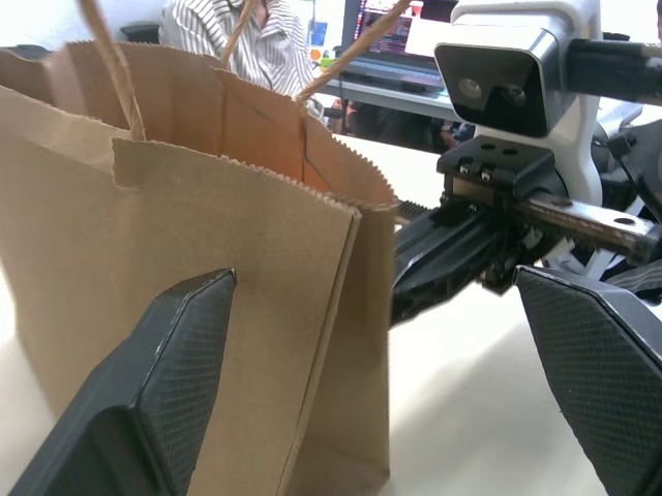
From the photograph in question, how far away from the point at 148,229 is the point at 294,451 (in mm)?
78

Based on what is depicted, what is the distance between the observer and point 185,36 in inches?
34.65

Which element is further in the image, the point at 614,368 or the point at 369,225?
the point at 369,225

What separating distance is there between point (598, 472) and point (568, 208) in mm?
88

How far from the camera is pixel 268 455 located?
0.125 m

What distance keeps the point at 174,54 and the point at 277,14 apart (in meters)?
0.898

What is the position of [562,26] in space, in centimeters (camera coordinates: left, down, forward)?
(-7.1, -6.7, 12.1)

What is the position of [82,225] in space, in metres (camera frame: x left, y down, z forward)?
(0.079, -0.007, 0.131)

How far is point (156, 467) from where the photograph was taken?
61 mm

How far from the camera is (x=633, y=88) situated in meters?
0.117

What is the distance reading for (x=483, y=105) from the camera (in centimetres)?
14.9

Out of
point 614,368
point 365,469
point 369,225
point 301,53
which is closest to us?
point 614,368

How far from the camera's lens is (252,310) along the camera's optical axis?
0.110m

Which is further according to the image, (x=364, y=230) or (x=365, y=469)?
(x=365, y=469)

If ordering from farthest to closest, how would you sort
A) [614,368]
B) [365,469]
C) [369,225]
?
[365,469] → [369,225] → [614,368]

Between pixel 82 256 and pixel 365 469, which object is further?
pixel 365 469

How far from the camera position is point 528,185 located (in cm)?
14.7

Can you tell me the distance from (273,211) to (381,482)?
16.1 centimetres

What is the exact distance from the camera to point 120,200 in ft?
0.394

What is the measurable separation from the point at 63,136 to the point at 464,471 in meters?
0.244

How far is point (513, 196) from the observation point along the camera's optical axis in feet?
0.477

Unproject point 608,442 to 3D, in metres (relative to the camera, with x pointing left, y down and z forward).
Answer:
(-0.049, 0.034, 0.070)

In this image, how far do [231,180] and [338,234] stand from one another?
0.105 feet
